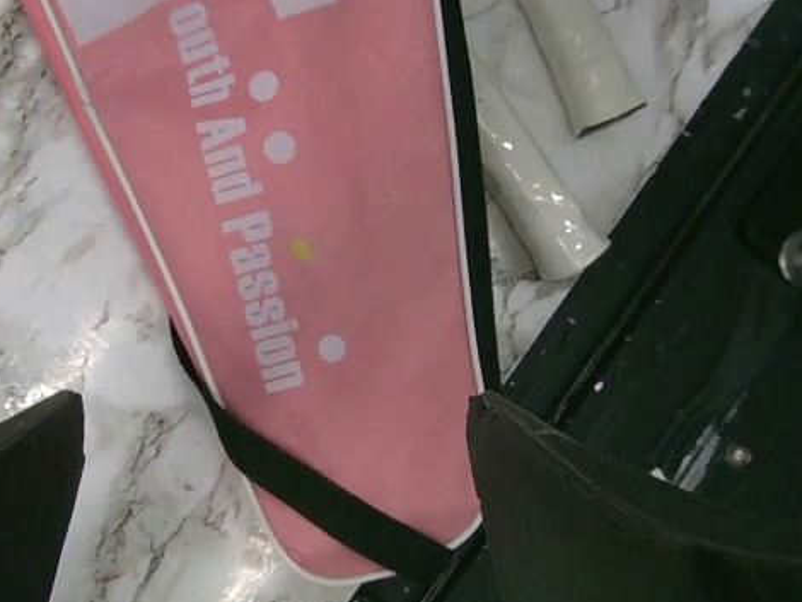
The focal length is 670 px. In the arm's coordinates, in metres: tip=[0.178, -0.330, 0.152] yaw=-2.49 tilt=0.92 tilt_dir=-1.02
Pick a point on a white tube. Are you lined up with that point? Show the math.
White tube: at (591, 74)
Where the gripper would land if lowered vertically: (254, 380)
Offset right in the picture ≈ 0.144 m
Offset up in the picture ≈ 0.128 m
Picture right, in the arm's axes = (cos(yaw), sin(yaw)) = (cos(-2.49), sin(-2.49)) = (-0.795, -0.606)
Picture up, in the arm's axes = (-sin(yaw), cos(yaw)) = (0.606, -0.795)
Move = offset right × picture right + offset up × picture up = 0.144 × (-0.795, -0.606) + 0.128 × (0.606, -0.795) = (-0.037, -0.189) m
Goal = tip + move = (0.178, -0.330) + (-0.037, -0.189) = (0.141, -0.519) m
Distance to move = √((-0.037)² + (-0.189)²) = 0.193 m
Lined up (within 0.02 m)? 0.193 ≥ 0.02, so no
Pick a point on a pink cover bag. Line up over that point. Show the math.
Pink cover bag: at (260, 58)
Where the gripper would land if lowered vertically: (254, 380)
Offset right in the picture ≈ 0.002 m
Offset up in the picture ≈ 0.122 m
Picture right, in the arm's axes = (cos(yaw), sin(yaw)) = (cos(-2.49), sin(-2.49)) = (-0.795, -0.606)
Picture up, in the arm's axes = (-sin(yaw), cos(yaw)) = (0.606, -0.795)
Move = offset right × picture right + offset up × picture up = 0.002 × (-0.795, -0.606) + 0.122 × (0.606, -0.795) = (0.072, -0.098) m
Goal = tip + move = (0.178, -0.330) + (0.072, -0.098) = (0.250, -0.428) m
Distance to move = √(0.072² + (-0.098)²) = 0.122 m
Lined up already (within 0.02 m)? 0.122 ≥ 0.02, so no
